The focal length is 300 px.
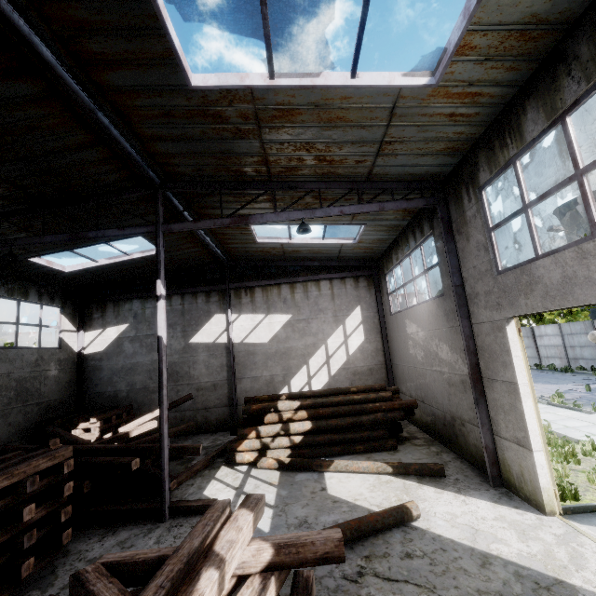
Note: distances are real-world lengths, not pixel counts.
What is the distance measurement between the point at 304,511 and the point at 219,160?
867 centimetres

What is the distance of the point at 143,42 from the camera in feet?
15.2

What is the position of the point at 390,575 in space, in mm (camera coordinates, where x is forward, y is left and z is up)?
(4711, -1465, -4394)

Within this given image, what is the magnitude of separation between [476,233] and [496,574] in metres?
6.40

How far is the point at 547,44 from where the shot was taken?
15.2 ft

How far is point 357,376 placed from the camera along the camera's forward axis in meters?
15.2

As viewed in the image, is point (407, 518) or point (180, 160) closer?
point (407, 518)

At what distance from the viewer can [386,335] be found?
1532 centimetres

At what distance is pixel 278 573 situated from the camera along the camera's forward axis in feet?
10.6

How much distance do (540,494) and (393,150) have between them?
7.92m

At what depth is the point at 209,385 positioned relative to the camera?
1521 cm

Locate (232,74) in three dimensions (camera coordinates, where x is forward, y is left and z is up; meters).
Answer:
(5.38, 1.19, 4.05)

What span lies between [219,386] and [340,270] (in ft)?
28.5

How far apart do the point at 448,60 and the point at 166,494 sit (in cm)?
1048

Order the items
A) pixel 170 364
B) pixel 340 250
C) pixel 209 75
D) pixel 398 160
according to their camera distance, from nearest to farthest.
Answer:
pixel 209 75 → pixel 398 160 → pixel 340 250 → pixel 170 364

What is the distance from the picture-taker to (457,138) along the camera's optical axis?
6695 mm

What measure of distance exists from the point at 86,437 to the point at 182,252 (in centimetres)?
857

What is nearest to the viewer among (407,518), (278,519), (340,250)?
(407,518)

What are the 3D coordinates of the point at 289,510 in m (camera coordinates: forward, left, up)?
(6.93, 0.21, -4.95)

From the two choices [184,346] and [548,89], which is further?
[184,346]

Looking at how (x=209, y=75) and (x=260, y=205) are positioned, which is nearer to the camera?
(x=209, y=75)

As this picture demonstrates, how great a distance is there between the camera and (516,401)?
248 inches

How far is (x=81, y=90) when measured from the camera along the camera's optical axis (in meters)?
5.50
